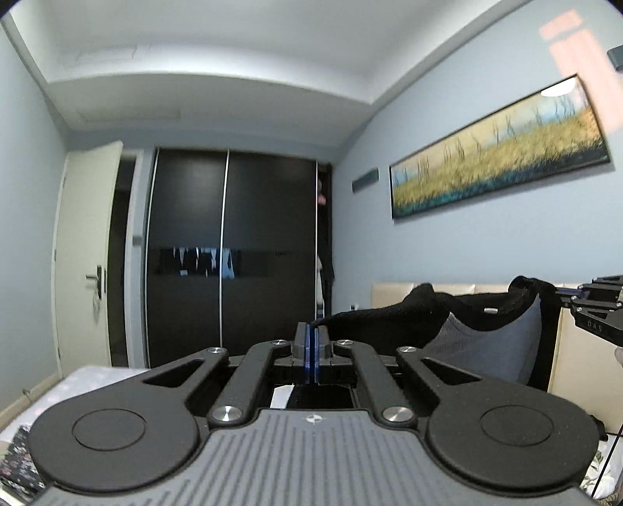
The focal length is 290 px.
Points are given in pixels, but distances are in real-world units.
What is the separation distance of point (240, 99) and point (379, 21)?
4.167 feet

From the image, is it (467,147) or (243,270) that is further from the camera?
(243,270)

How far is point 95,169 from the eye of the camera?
76.20 inches

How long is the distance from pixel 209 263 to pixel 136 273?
0.709m

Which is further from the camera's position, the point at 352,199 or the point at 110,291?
the point at 352,199

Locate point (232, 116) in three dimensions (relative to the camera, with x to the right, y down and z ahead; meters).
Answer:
(-0.730, -1.301, 2.322)

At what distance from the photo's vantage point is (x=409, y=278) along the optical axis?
6.077 feet

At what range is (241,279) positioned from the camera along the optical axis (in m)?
2.636

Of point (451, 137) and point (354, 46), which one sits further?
point (354, 46)

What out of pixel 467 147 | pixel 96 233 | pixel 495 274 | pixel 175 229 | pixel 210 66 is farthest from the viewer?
pixel 175 229

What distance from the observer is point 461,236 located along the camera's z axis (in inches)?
56.35

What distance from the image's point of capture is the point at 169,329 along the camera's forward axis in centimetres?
236.6

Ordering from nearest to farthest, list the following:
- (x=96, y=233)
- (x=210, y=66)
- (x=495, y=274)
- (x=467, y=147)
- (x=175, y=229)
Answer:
(x=495, y=274) → (x=467, y=147) → (x=210, y=66) → (x=96, y=233) → (x=175, y=229)

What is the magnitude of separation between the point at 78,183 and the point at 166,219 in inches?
38.30

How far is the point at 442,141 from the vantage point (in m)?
1.547

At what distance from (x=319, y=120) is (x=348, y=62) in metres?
0.650

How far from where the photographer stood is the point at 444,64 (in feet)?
4.738

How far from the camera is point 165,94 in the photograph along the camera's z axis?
72.41 inches

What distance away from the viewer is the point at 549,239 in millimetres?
925

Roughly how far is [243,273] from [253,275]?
0.313 ft

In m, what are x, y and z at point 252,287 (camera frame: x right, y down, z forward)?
(-0.569, 0.256, 2.661)

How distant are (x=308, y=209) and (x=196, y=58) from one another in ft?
6.032

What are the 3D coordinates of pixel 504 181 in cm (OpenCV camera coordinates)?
(92.1, -37.9, 114.9)
